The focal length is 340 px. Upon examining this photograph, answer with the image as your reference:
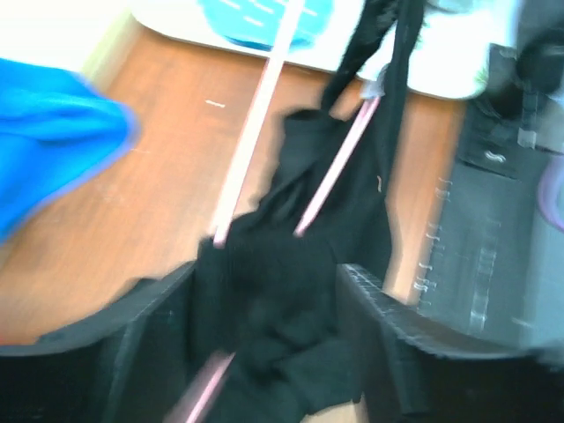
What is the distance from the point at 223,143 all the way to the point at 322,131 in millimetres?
115

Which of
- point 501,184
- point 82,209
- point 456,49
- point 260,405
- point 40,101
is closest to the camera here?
point 260,405

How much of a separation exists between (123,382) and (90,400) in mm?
14

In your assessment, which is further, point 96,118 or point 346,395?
point 96,118

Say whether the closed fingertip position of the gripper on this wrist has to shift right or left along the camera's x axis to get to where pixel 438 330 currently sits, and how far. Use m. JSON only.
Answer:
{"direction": "right", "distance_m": 0.043}

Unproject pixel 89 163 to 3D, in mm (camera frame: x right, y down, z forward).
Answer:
(-218, -56, 374)

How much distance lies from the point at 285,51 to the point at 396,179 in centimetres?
21.3

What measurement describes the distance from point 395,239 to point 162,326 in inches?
11.97

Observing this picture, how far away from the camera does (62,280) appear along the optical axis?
0.338m

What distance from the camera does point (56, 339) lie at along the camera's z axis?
0.069 m

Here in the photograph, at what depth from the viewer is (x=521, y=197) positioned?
0.389 meters

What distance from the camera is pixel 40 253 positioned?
347 millimetres

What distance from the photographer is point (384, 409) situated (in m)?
0.083

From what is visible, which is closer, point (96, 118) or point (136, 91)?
point (96, 118)

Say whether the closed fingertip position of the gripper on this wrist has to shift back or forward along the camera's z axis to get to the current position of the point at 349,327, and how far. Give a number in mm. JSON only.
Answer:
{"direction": "back", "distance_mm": 23}

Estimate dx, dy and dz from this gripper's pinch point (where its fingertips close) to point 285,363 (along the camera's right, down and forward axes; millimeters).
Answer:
(6, 100, 138)

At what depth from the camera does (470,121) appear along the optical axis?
425mm

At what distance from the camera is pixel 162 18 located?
45.4 cm

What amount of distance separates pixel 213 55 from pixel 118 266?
28.9cm

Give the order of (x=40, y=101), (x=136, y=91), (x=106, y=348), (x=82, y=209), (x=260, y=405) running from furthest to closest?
(x=136, y=91) > (x=82, y=209) > (x=40, y=101) > (x=260, y=405) > (x=106, y=348)

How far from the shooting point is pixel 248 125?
16.18 inches

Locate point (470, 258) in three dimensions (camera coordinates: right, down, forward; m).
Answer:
(0.194, 0.047, 0.362)

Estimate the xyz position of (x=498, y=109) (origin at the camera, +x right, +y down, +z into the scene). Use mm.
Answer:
(254, -126, 410)

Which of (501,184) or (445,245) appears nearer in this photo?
(445,245)

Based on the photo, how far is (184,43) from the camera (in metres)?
0.452

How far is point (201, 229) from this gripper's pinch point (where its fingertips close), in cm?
23.1

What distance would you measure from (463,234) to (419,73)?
0.721 ft
